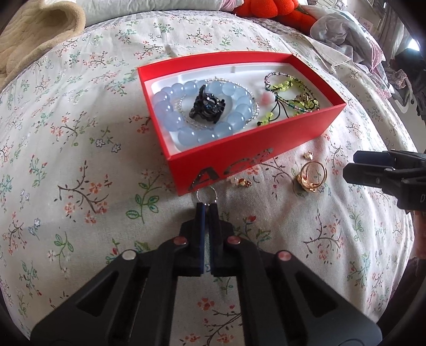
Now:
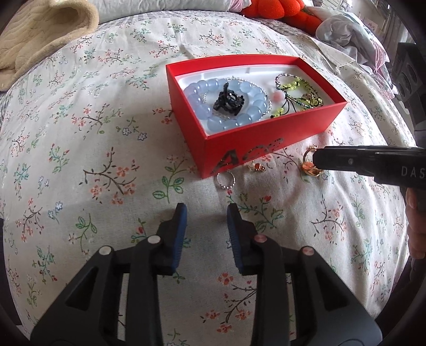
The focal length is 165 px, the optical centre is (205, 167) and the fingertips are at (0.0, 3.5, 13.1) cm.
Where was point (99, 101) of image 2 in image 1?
[77, 108]
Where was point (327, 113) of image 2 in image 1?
[323, 117]
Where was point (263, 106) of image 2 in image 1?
[247, 111]
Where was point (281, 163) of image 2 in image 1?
[269, 175]
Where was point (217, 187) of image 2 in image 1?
[195, 205]
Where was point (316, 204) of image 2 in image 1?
[311, 220]
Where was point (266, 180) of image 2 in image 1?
[251, 197]
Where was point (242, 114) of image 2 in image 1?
[222, 123]
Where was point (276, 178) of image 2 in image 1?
[263, 195]
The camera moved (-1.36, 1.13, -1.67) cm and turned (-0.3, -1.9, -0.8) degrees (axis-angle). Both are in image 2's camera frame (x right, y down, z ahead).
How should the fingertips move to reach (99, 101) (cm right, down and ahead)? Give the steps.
In image 1: (77, 108)
Lens distortion: too large to triangulate
Estimated depth ≈ 17.1 cm
Right of the camera ≈ -14.1 cm
Down from the camera ≈ -8.9 cm
Offset = (right, down, depth) - fingertips = (-14.1, -8.9, 17.1) - (0.0, 3.5, 13.1) = (-14.1, -12.4, 4.0) cm
If I closed now, would that point be between the fingertips? no
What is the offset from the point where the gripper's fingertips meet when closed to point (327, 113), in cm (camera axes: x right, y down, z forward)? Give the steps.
In image 1: (323, 117)
Lens distortion: too large to triangulate
Estimated depth ≈ 12.6 cm
Right of the camera ≈ 12.3 cm
Down from the camera ≈ -5.5 cm
Offset = (right, down, depth) - fingertips = (12.3, -5.5, 12.6) - (0.0, 3.5, 13.1) = (12.3, -9.0, -0.5) cm
If I closed now, would that point be between the fingertips? no
